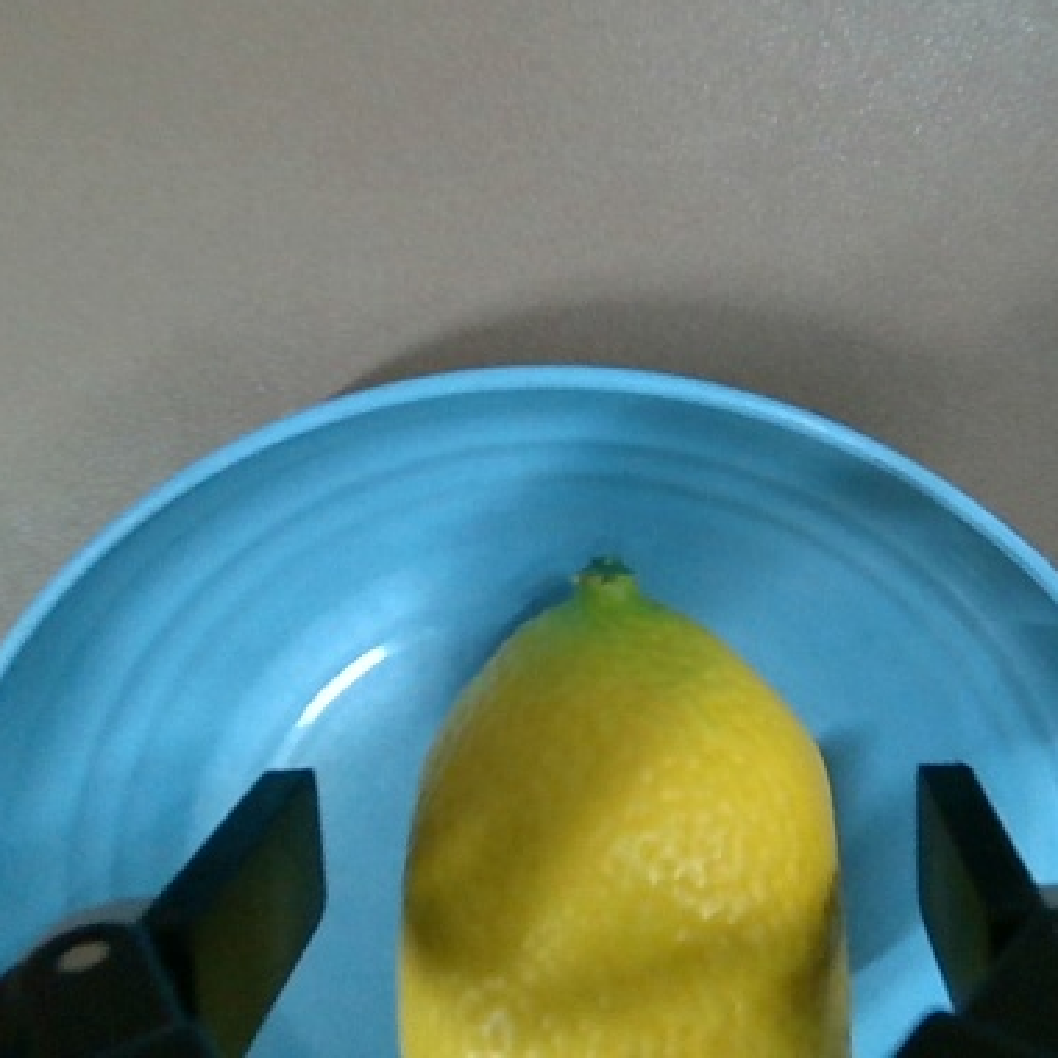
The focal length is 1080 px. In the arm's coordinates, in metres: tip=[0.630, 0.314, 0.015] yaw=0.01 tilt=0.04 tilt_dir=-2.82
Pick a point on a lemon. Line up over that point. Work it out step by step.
Lemon: pixel (625, 861)
Spot straight below the gripper: (620, 786)
Offset right in the picture: about 0.004 m
Offset up in the picture: about 0.012 m, after correcting for the viewing angle (in raw pixels, the point is below the landing spot)
Picture right, in the arm's axes = (cos(yaw), sin(yaw)) = (cos(0.01), sin(0.01)) = (1.000, 0.010)
Picture up, in the arm's axes = (-sin(yaw), cos(yaw)) = (-0.010, 1.000)
Move = offset right * picture right + offset up * picture up = 0.004 * (1.000, 0.010) + 0.012 * (-0.010, 1.000) = (0.004, 0.012) m
New position = tip + move = (0.630, 0.314) + (0.004, 0.012) = (0.634, 0.326) m
Distance to move = sqrt(0.004^2 + 0.012^2) = 0.013 m
Lined up before moving (within 0.02 m)? 0.013 < 0.02, so yes
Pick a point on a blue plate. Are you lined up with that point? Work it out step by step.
Blue plate: pixel (290, 611)
Spot straight below the gripper: (620, 786)
Offset right in the picture: about -0.052 m
Offset up in the picture: about 0.026 m
Picture right, in the arm's axes = (cos(yaw), sin(yaw)) = (cos(0.01), sin(0.01)) = (1.000, 0.010)
Picture up, in the arm's axes = (-sin(yaw), cos(yaw)) = (-0.010, 1.000)
Move = offset right * picture right + offset up * picture up = -0.052 * (1.000, 0.010) + 0.026 * (-0.010, 1.000) = (-0.052, 0.025) m
New position = tip + move = (0.630, 0.314) + (-0.052, 0.025) = (0.578, 0.339) m
Distance to move = sqrt((-0.052)^2 + 0.025^2) = 0.058 m
Lined up (within 0.02 m)? 0.058 >= 0.02, so no
